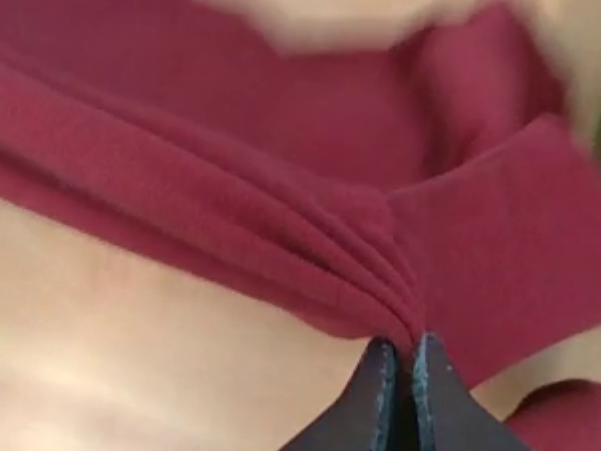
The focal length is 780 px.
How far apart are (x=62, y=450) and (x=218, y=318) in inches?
4.45

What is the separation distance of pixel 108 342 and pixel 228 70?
6.83 inches

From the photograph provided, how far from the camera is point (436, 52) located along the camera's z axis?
0.444 m

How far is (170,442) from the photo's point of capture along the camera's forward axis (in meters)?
0.449

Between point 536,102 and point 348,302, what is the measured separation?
1.001 ft

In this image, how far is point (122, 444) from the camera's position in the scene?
45.2 centimetres

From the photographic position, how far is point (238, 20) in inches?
19.54

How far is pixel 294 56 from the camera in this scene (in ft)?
1.594

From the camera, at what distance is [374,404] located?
0.105 m

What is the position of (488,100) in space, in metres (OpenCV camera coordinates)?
(0.102, -0.068, 0.414)

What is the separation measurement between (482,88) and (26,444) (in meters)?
0.324

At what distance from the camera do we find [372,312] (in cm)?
15.2

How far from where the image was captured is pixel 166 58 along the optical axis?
46.4 cm

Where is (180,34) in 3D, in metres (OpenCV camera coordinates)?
(-0.070, -0.114, 0.480)

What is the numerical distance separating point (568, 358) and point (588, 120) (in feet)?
0.489

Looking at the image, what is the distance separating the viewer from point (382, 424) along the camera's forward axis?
0.325 ft

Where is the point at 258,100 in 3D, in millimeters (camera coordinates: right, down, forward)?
(-23, -72, 462)
